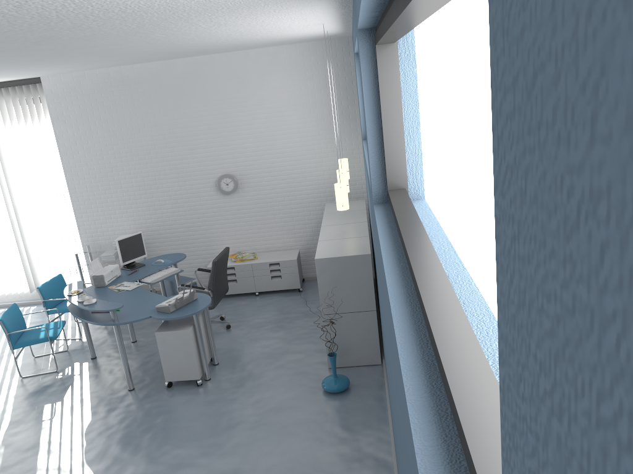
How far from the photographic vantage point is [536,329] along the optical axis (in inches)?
7.4

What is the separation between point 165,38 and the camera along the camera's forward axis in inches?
177

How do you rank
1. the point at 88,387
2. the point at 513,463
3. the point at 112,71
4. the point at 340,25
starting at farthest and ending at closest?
1. the point at 112,71
2. the point at 88,387
3. the point at 340,25
4. the point at 513,463

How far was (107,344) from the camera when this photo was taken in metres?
6.56

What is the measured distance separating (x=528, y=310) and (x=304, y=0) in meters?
3.44

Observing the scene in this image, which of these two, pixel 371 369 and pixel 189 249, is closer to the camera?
pixel 371 369

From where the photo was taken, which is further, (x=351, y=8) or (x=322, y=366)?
(x=322, y=366)

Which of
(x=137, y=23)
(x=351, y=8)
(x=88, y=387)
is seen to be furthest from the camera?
(x=88, y=387)

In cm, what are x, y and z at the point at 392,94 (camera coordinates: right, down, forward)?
(41, -76, 294)

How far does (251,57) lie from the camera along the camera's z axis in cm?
705

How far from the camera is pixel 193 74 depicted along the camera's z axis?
716 cm

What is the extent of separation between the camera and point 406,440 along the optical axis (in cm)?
152

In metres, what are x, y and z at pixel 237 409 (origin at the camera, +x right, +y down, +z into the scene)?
(-0.71, 1.54, 4.90)

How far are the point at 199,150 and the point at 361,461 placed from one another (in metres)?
4.83

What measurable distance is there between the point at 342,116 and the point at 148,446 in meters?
4.60

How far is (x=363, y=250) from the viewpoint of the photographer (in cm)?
514

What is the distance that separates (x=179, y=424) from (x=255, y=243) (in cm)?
339

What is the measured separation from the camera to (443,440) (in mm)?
1119

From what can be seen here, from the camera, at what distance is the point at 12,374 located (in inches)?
240

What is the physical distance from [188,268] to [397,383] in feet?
21.3

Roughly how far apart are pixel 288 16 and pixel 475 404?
3.59m

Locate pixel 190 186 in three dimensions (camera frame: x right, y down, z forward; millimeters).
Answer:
(-1750, -706, 7589)

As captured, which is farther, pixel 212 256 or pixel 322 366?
pixel 212 256
